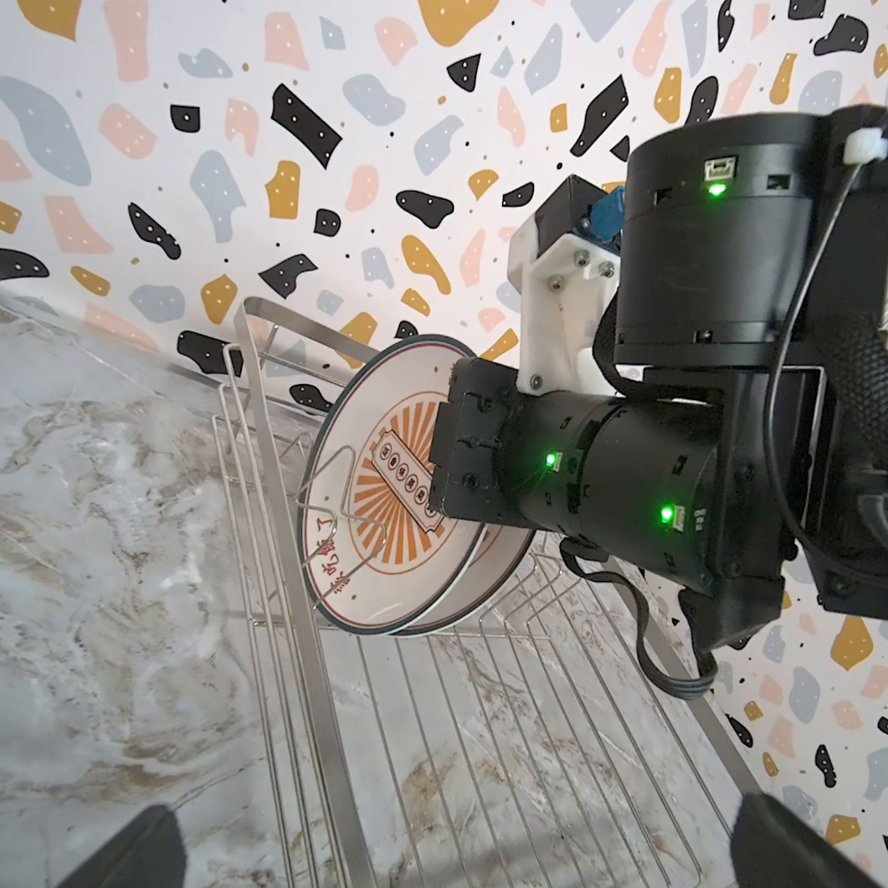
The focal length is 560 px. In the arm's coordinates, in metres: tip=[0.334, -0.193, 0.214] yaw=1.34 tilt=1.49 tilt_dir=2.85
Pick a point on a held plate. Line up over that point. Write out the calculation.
Held plate: pixel (383, 525)
Spot straight below the gripper: below the picture
Offset right in the picture ≈ 0.024 m
Offset up in the picture ≈ 0.236 m
Picture right, in the arm's axes = (cos(yaw), sin(yaw)) = (cos(1.34), sin(1.34)) = (0.229, 0.973)
Picture up, in the arm's axes = (-sin(yaw), cos(yaw)) = (-0.973, 0.229)
Move = offset right × picture right + offset up × picture up = 0.024 × (0.229, 0.973) + 0.236 × (-0.973, 0.229) = (-0.224, 0.077) m
New position = tip + move = (0.334, -0.193) + (-0.224, 0.077) = (0.110, -0.116) m
Length of the move = √((-0.224)² + 0.077²) = 0.237 m
Lined up already (within 0.02 m)? 0.237 ≥ 0.02, so no
